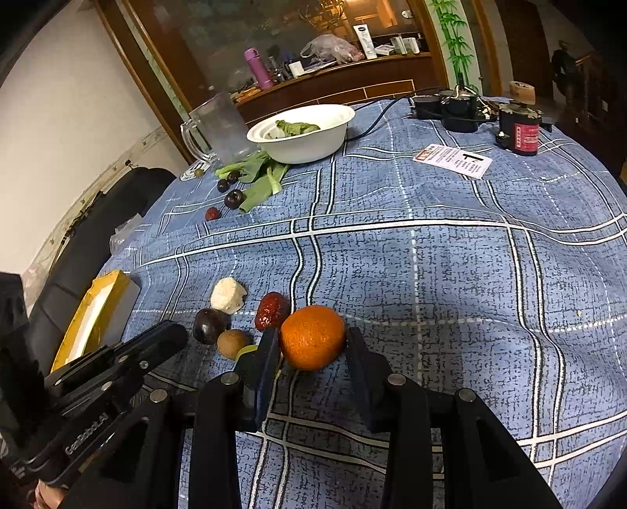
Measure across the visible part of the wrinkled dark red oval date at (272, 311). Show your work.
True size ≈ 2.8 cm
Edge pixels: (263, 330), (281, 294)
Size in the image = √((281 − 263)² + (330 − 294)²) = 40 px
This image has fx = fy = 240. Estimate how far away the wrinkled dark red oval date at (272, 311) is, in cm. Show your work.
Depth = focal length × true size / size in the image = 240 × 2.8 / 40 = 16.8 cm
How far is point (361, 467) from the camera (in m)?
0.085
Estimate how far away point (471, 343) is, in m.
0.104
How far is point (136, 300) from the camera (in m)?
0.267
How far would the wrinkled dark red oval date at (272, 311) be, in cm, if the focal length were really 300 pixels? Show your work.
Depth = focal length × true size / size in the image = 300 × 2.8 / 40 = 21.0 cm
